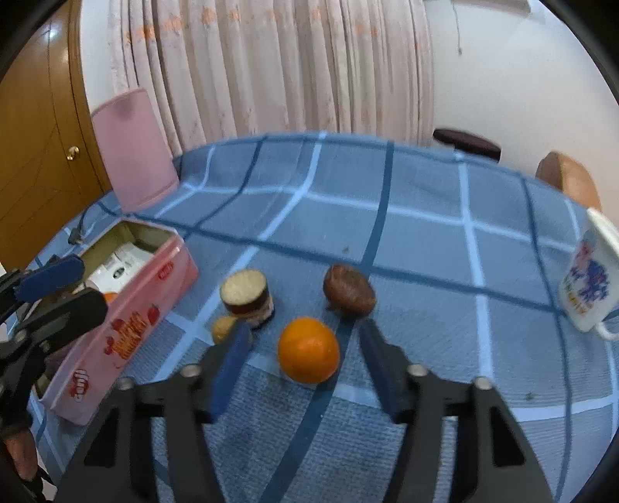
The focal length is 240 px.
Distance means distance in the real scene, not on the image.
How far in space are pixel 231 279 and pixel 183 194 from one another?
29.3cm

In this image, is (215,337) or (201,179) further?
(201,179)

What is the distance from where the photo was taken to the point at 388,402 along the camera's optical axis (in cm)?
6.5

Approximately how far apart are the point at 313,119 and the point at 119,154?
1190 millimetres

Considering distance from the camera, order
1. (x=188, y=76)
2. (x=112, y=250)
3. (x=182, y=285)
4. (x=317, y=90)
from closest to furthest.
(x=182, y=285)
(x=112, y=250)
(x=188, y=76)
(x=317, y=90)

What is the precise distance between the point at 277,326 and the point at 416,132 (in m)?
2.29

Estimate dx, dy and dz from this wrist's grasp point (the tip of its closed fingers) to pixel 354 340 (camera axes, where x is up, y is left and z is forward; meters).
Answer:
(-0.013, -0.033, 0.018)

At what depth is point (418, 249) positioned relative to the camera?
0.20 metres

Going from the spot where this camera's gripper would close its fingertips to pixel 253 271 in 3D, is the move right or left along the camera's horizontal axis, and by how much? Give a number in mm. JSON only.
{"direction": "left", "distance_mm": 36}

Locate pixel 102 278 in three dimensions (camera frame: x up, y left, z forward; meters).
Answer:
(-0.017, 0.248, 0.216)

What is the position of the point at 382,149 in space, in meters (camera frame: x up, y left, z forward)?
(0.159, -0.110, 0.285)

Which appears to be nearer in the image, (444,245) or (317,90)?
(444,245)

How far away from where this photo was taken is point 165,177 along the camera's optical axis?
1.214ft

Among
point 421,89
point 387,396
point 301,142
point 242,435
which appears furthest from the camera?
point 421,89

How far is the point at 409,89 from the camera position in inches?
56.25

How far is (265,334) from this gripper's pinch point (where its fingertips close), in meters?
0.04

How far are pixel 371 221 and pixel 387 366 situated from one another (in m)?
0.19

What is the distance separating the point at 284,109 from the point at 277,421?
4.236 feet

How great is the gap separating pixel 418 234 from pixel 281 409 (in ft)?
0.66

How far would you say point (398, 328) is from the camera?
14.9 centimetres

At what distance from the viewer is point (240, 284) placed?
157mm

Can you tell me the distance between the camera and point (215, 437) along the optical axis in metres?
0.10

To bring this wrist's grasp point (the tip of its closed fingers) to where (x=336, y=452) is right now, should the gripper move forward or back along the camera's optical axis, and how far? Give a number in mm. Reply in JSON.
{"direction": "back", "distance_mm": 33}

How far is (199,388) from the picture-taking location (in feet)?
0.22

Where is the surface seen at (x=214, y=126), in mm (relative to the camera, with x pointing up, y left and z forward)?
(641, 405, 906)

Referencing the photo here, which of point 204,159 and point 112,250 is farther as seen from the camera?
point 204,159

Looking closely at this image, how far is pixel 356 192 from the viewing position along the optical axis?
280mm
